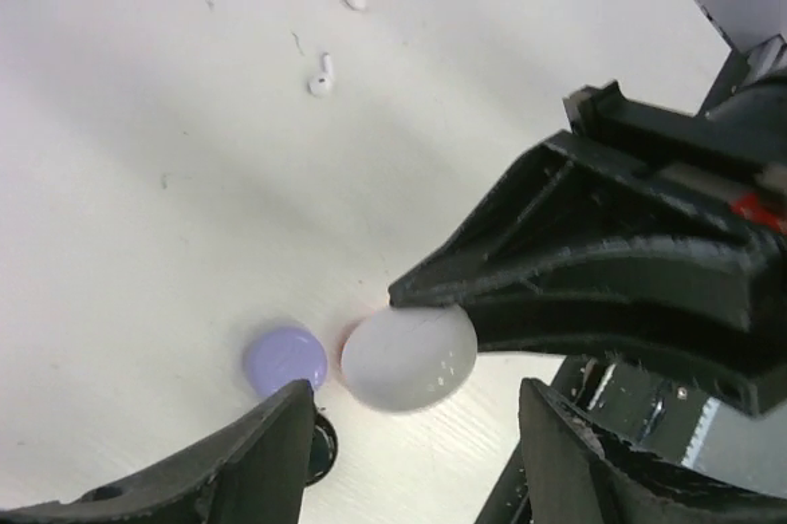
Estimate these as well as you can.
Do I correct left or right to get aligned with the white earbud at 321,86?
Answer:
Left
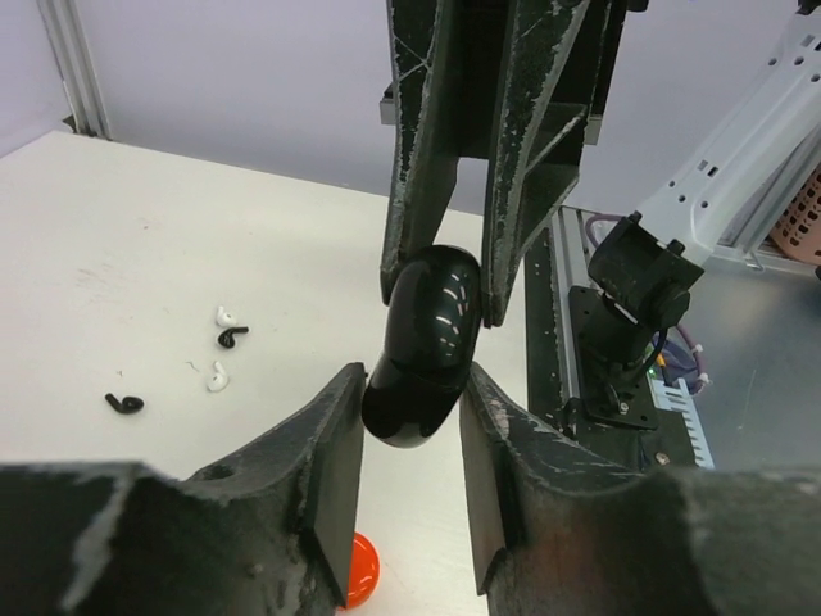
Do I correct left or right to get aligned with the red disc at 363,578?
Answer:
Left
